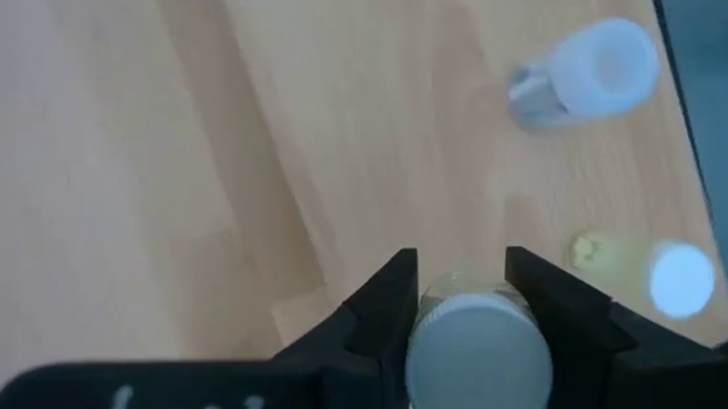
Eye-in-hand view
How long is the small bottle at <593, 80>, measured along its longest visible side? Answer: 6.7 cm
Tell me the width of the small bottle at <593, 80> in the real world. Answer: 3.1 cm
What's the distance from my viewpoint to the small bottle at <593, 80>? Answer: 15.0 cm
